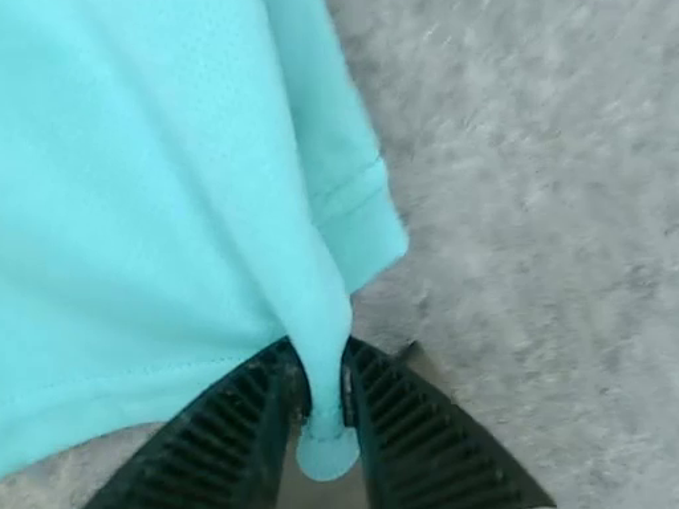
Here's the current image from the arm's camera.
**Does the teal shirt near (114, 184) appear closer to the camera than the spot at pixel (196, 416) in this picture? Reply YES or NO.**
NO.

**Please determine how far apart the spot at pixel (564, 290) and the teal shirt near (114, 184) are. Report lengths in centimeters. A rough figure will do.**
About 15 cm.

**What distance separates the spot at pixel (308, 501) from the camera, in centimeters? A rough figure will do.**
About 20 cm.

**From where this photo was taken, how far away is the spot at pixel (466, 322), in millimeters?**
About 210 mm.

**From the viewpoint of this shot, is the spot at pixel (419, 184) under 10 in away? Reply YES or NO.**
YES.

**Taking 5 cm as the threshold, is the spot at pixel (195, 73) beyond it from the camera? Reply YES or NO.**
YES.

